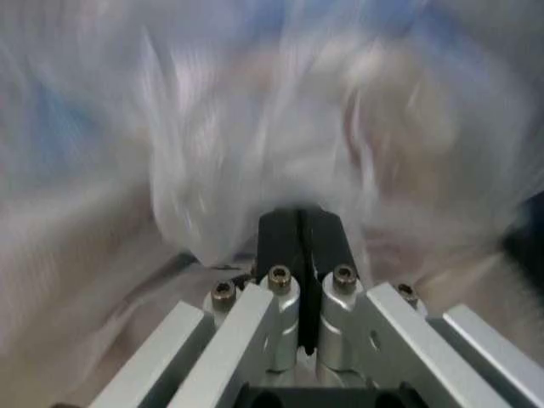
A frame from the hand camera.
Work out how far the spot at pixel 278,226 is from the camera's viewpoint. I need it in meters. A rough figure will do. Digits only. 0.09
